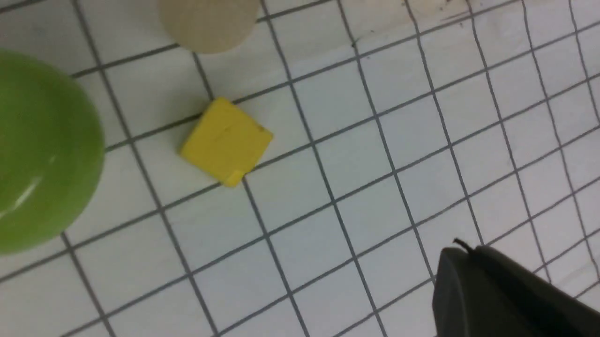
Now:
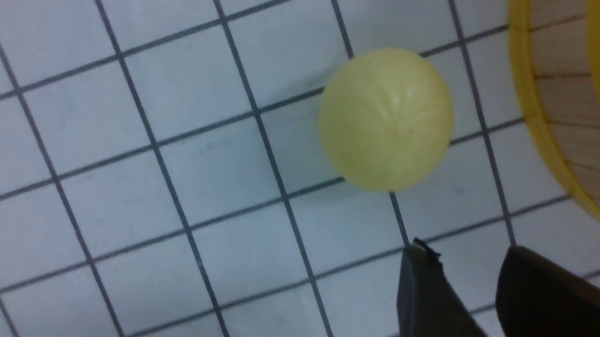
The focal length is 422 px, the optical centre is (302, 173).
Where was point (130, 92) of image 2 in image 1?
out of view
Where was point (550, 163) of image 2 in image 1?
out of view
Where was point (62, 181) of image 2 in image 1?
out of view
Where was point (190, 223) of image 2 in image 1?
out of view
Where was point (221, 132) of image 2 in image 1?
out of view
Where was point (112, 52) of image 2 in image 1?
out of view
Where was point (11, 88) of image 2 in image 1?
out of view
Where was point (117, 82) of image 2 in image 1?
out of view
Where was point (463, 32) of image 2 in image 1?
out of view
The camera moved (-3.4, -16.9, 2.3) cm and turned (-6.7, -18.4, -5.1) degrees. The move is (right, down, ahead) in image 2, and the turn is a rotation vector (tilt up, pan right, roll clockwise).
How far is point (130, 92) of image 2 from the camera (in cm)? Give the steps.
Same point in image 1: out of view, so can't triangulate
Depth ≈ 18.7 cm
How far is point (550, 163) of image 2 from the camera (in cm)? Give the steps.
Same point in image 1: out of view, so can't triangulate
Depth ≈ 19.2 cm
